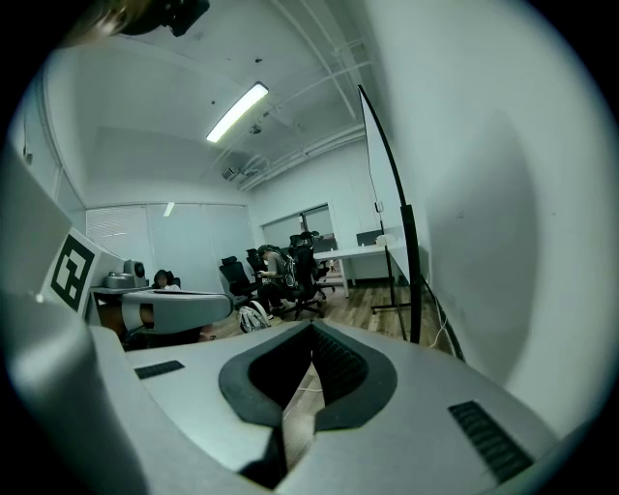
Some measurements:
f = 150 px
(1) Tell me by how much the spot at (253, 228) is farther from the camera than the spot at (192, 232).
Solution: 4.4 ft
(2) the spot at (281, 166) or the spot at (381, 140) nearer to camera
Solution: The spot at (381, 140)
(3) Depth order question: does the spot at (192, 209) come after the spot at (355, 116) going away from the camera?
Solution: Yes
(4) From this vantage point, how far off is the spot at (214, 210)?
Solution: 10.1 ft
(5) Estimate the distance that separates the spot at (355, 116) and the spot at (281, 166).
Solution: 6.0 ft
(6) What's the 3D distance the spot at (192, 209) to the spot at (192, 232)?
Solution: 1.7 ft
